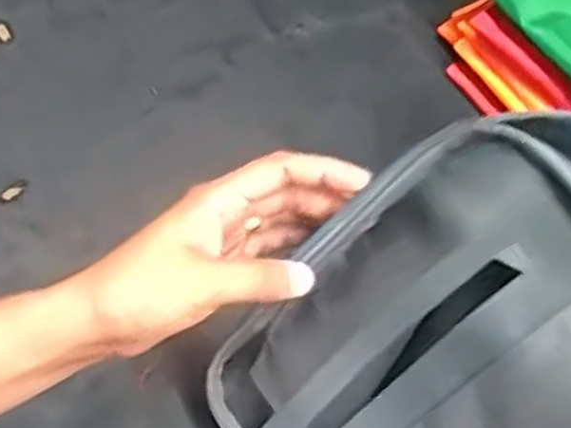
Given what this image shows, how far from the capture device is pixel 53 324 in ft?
1.060

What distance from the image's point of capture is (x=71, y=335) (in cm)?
32.2

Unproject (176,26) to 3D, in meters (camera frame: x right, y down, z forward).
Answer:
(-0.090, -0.153, 0.590)

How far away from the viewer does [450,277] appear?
0.347 meters

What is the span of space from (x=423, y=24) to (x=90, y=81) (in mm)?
277

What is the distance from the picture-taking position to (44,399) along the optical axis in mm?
438

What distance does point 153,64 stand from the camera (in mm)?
565

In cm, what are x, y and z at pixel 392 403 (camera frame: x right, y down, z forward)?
(5.0, 9.1, 36.7)

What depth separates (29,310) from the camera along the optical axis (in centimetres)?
32.3

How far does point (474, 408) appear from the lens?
344 mm

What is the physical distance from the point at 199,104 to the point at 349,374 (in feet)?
0.867

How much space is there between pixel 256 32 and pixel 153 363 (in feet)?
0.931

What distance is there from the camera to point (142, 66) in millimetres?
561

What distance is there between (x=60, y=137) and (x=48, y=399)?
0.190m

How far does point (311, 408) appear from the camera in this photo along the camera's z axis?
38.3 centimetres

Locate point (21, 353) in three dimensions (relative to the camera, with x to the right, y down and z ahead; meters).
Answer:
(-0.119, 0.063, 0.325)
